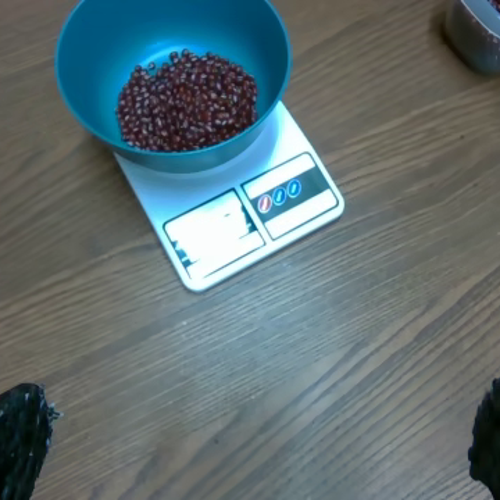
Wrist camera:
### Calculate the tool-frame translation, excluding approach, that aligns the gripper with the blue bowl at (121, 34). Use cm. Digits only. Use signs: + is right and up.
-12.2, 7.0

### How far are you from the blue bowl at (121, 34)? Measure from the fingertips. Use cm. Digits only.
36.4

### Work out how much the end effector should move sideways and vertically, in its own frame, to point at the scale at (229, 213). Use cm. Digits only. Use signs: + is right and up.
-3.3, -6.5

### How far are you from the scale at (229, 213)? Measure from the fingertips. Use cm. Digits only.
28.8

